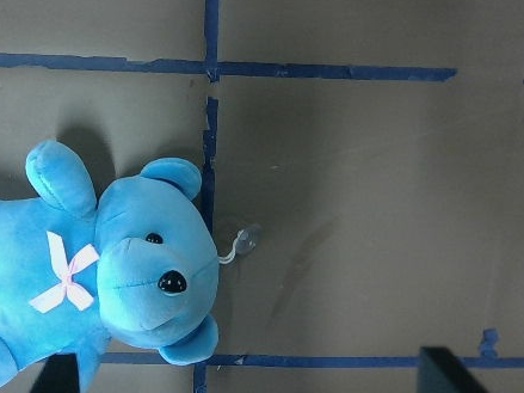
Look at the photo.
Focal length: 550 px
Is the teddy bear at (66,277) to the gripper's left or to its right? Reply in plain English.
Should be left.
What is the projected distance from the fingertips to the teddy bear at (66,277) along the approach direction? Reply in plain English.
Close to 21 centimeters.
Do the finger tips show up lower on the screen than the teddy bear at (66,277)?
Yes.
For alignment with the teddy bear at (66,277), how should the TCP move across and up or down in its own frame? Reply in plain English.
You'd move 11 centimeters to the left and 4 centimeters down.
